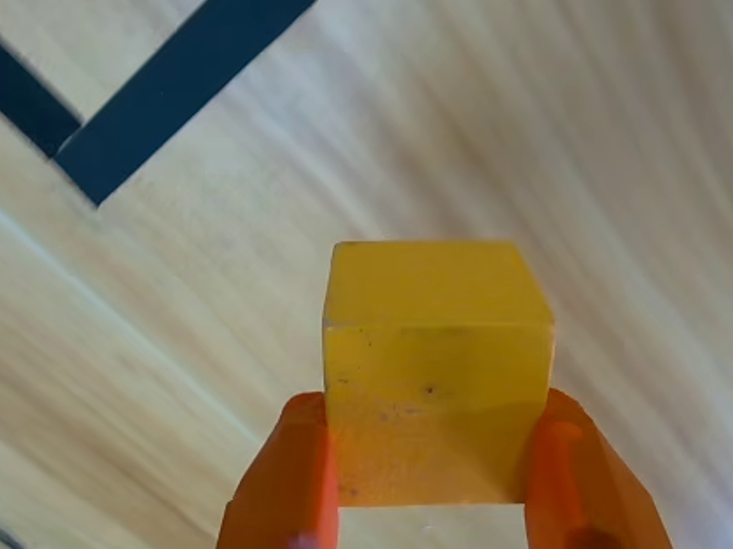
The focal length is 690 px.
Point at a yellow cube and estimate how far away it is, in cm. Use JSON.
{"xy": [438, 329], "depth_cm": 11.8}
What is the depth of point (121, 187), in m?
0.23
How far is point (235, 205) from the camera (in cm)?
22.7
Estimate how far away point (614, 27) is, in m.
0.19
